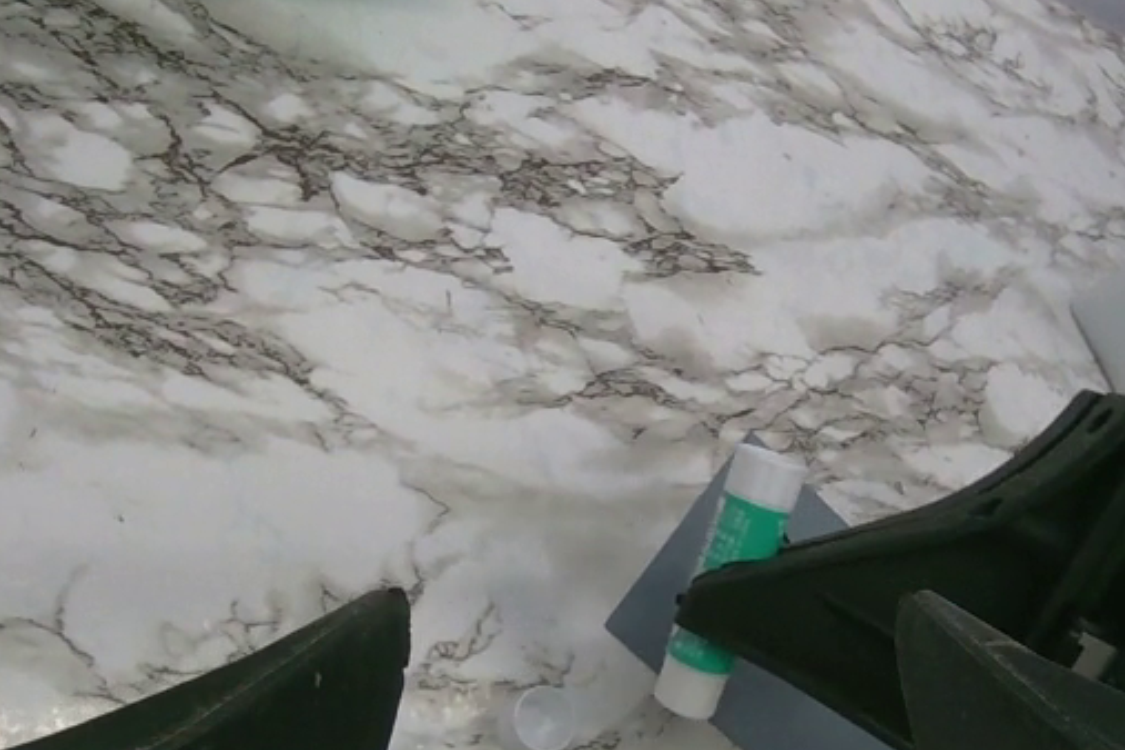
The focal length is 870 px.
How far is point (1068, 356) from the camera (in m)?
0.506
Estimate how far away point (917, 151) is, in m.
0.501
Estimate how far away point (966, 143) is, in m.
0.531
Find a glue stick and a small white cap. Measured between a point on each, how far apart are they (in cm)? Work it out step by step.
Glue stick: pixel (762, 482), depth ≈ 22.3 cm
Small white cap: pixel (688, 693), depth ≈ 23.5 cm
Offset across the image ≈ 6.0 cm
Depth offset = 23.5 - 22.3 = 1.2 cm
Total distance = sqrt(offset across the image^2 + depth offset^2) = sqrt(6.0^2 + 1.2^2) = 6.1 cm
